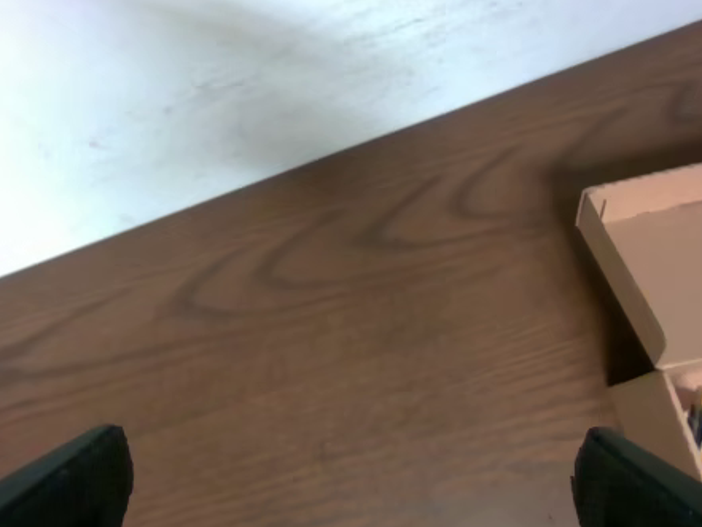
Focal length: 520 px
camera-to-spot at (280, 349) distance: 19.1 in
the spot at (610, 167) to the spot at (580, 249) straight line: 3.7 in
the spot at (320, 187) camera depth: 21.2 in
